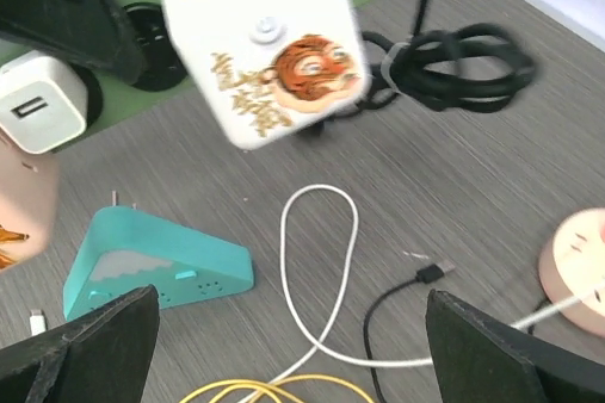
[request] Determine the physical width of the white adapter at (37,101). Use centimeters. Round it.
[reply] 4 centimeters
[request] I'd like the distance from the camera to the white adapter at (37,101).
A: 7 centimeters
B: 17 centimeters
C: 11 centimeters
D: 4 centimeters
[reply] B: 17 centimeters
